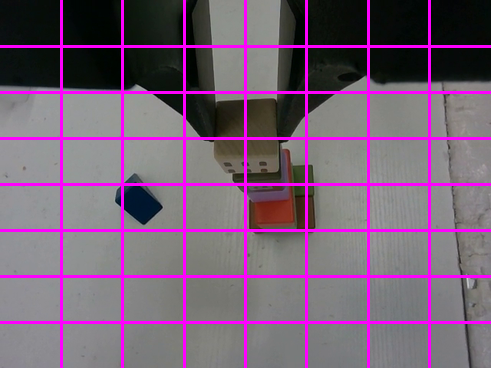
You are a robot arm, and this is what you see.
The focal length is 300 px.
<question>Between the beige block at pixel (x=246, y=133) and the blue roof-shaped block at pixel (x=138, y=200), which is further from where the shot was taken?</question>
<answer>blue roof-shaped block</answer>
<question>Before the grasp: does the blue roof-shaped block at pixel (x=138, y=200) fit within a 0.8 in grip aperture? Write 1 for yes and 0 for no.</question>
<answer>0</answer>
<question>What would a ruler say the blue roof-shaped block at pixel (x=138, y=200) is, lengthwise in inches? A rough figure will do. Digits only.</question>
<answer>2</answer>
